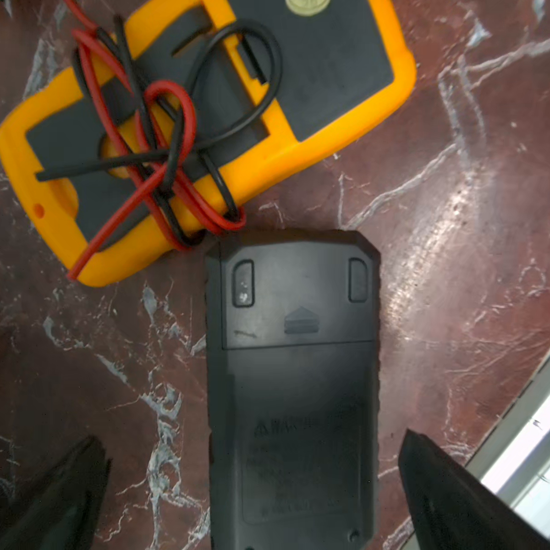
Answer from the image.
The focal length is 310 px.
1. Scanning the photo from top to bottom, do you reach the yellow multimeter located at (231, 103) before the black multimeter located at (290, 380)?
yes
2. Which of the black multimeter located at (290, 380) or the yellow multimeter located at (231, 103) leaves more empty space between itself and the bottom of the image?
the yellow multimeter
